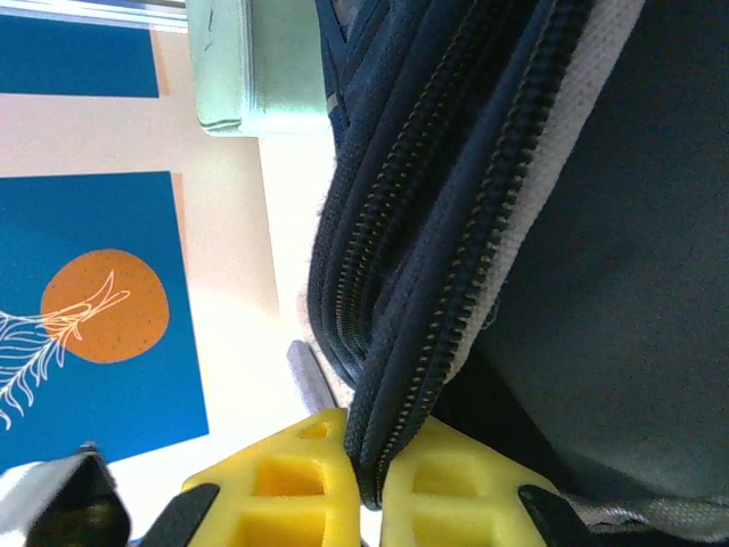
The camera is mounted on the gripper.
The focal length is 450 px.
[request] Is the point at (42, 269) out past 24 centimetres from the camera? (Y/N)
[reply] Y
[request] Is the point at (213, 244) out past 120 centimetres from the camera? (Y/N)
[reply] N
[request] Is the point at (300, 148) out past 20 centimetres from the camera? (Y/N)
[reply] Y
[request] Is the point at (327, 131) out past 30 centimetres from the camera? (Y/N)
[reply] Y
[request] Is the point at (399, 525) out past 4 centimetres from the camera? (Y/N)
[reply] Y
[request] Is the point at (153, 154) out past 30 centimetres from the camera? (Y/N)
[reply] Y
